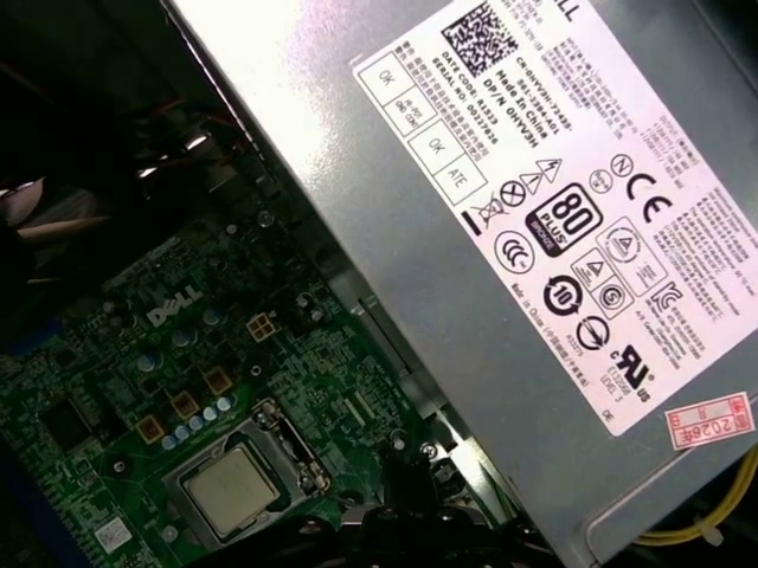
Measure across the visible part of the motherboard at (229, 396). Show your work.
Physical size: about 16.0 cm
Opposite edges: (58, 513), (350, 315)
Size in pixels = sqrt((350 - 58)^2 + (513 - 315)^2) = 353 px
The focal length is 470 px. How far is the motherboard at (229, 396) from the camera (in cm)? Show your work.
Depth = focal length * physical size / size in pixels = 470 * 16.0 / 353 = 21.3 cm
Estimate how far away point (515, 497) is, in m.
0.080
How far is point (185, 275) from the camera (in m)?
0.218
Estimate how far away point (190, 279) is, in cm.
21.8
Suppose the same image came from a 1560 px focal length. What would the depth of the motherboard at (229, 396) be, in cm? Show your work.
Depth = focal length * physical size / size in pixels = 1560 * 16.0 / 353 = 70.7 cm
